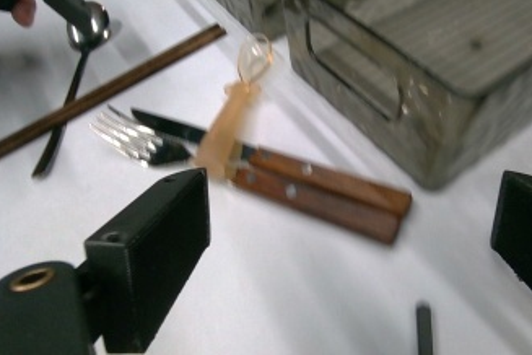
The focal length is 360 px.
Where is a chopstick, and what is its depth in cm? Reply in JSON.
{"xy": [213, 33], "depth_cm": 30.4}
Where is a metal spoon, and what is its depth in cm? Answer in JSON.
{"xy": [83, 43], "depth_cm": 30.2}
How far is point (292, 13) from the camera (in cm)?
22.5
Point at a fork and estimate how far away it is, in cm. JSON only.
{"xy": [153, 149], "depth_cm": 23.4}
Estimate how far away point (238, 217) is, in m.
0.203
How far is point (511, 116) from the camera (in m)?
0.189
